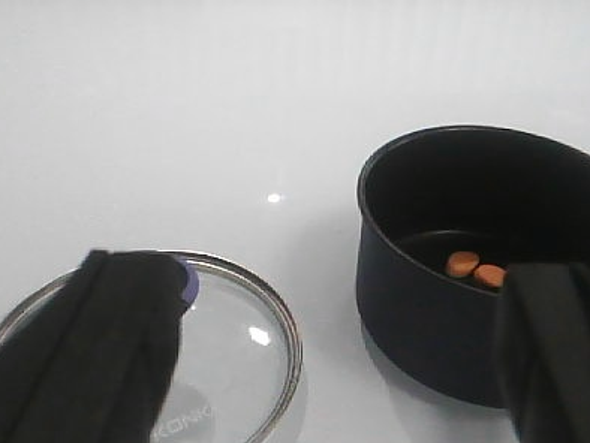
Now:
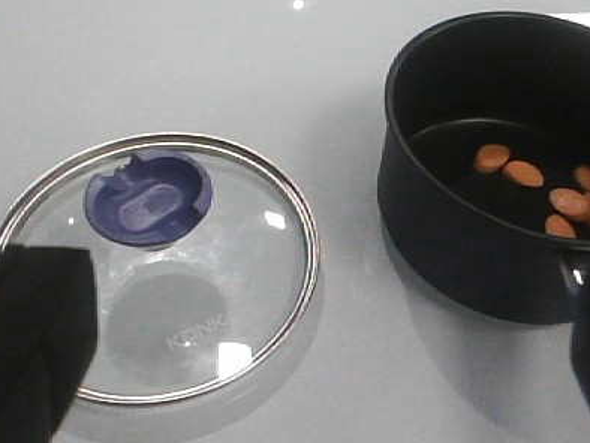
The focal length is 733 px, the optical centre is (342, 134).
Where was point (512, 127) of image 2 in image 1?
[481, 237]
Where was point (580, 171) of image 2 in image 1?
hidden
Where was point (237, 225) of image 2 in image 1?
[220, 330]
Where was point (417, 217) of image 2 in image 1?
[393, 303]
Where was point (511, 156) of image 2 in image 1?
[480, 261]
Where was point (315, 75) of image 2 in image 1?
[295, 200]
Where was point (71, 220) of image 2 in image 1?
hidden
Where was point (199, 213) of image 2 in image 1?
[186, 302]
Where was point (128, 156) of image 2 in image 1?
hidden
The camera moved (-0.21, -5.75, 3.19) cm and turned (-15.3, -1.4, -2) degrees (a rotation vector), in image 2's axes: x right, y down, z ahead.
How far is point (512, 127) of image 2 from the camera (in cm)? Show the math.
Match in image 1: (481, 237)
Lens distortion: small
With the camera's turn undone = (481, 237) rotated by (15.3, 1.4, 2) degrees = (499, 45)
Disparity in y = 45 - 127 = -82 px
Pixels from centre = 45 - 134 = -89 px
Depth = (focal length · move down - pixels from centre · move ahead) / disparity = (733 · (-5.75) - (-89) · 3.19) / (-82) = (-4214.75 - (-283.91)) / (-82) = -3930.84 / (-82) = 47.9 cm
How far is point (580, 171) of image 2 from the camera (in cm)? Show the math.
Match in image 1: hidden, so can't triangulate
Depth by eye ≈ 45.5 cm
